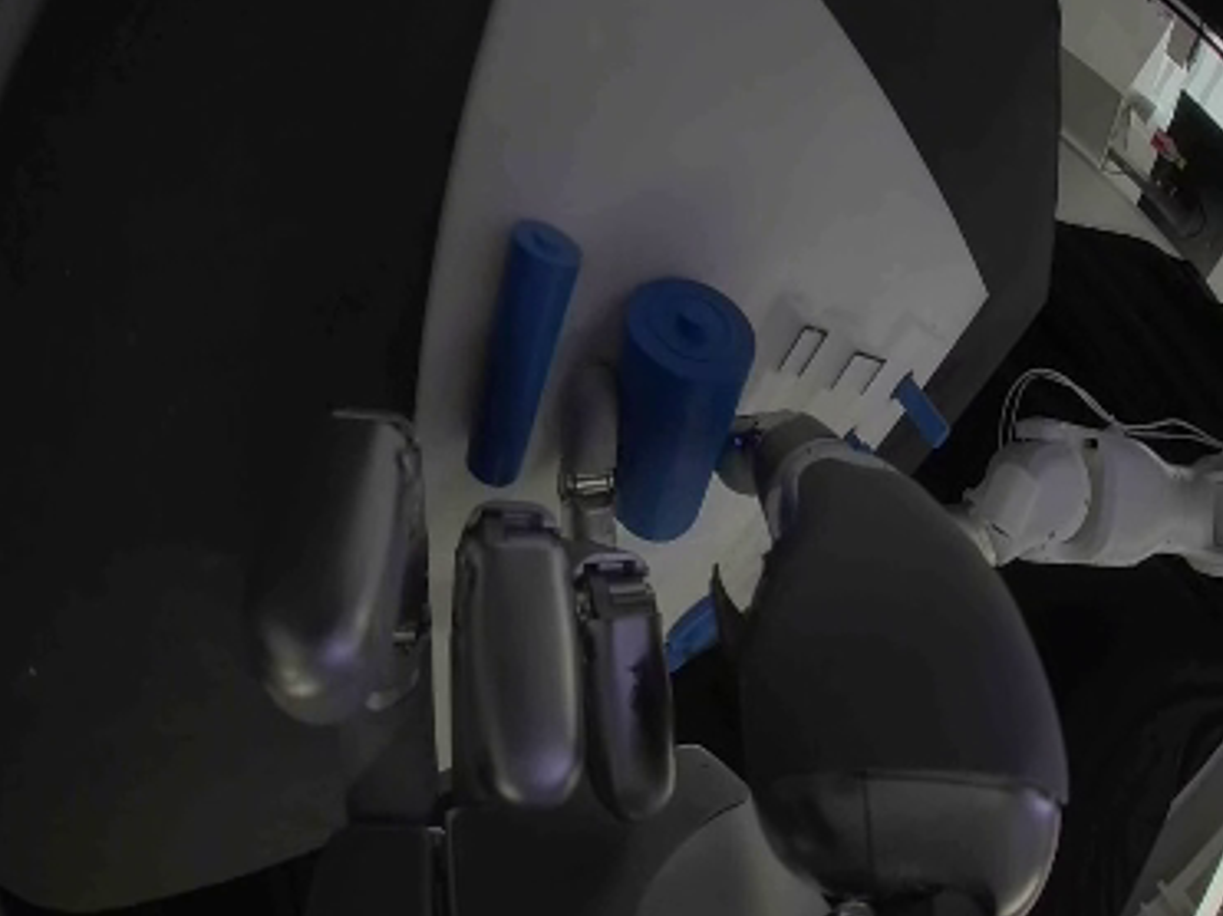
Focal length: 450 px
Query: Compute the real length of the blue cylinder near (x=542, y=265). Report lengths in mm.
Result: 46
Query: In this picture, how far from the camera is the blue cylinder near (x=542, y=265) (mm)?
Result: 70
